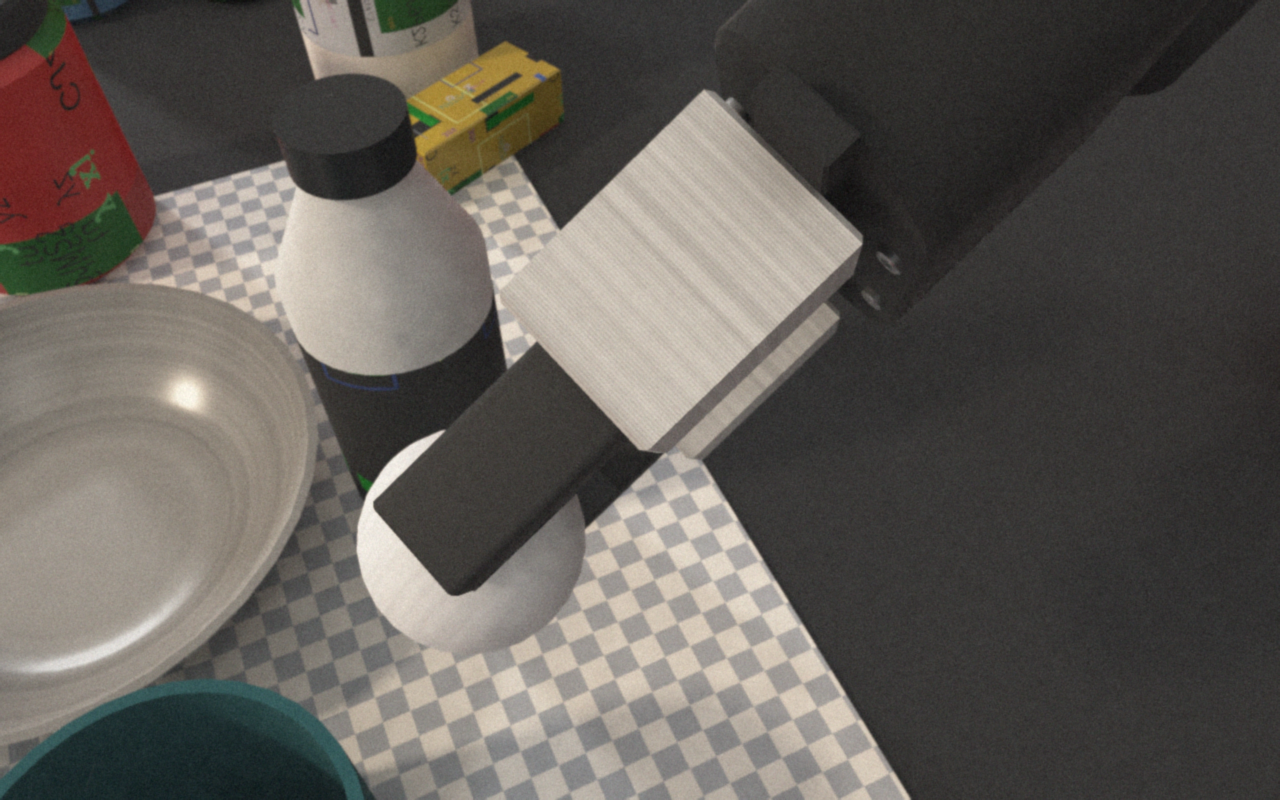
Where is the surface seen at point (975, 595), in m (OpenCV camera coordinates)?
(0.105, 0.061, 0.322)

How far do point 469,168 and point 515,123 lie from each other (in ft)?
0.096

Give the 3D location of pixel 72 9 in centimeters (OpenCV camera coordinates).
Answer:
(-28.6, -19.7, 51.8)

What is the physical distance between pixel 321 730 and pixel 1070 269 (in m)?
0.333

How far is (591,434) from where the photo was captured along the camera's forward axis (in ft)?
0.488

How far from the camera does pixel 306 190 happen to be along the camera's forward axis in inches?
9.21

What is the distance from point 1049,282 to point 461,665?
10.60 inches

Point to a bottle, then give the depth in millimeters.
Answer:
[380, 274], 244 millimeters

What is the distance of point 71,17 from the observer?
0.521m

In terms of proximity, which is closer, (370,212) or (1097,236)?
(370,212)

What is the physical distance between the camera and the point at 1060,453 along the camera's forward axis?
356 millimetres

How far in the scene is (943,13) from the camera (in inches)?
5.11

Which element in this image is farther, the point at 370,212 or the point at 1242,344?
the point at 1242,344

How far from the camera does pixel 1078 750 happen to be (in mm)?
291

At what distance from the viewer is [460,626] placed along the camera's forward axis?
6.56 inches

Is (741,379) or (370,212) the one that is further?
(370,212)

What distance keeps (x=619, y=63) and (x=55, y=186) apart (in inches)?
10.11

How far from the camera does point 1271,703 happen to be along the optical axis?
0.299 meters
